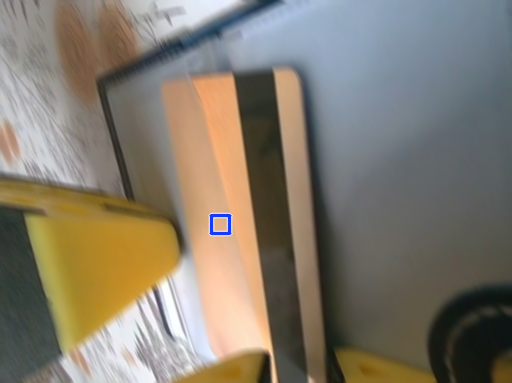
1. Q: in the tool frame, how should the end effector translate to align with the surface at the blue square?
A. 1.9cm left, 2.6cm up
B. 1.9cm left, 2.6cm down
A
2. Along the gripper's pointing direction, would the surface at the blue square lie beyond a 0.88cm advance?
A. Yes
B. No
A
